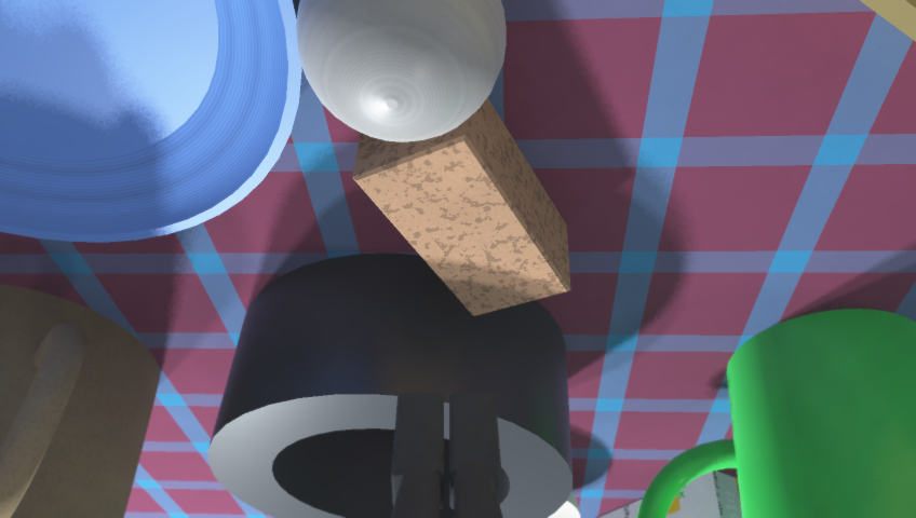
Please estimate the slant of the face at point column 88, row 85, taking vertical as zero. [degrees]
90°
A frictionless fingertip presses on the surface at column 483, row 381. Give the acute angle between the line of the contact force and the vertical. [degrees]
90°
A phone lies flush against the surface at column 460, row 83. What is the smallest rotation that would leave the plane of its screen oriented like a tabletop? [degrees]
37°
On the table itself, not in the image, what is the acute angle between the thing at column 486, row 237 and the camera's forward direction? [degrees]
30°
